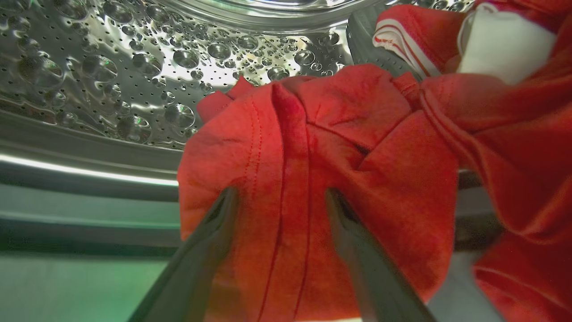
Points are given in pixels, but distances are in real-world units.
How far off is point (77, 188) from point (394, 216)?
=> Approximately 13.5 cm
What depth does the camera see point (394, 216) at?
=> Approximately 9.6 cm
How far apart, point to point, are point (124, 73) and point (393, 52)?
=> Approximately 25.2 cm
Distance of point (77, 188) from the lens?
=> Approximately 8.8 cm
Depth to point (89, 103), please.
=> Approximately 17.9 cm
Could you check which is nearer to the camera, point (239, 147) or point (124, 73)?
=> Point (239, 147)
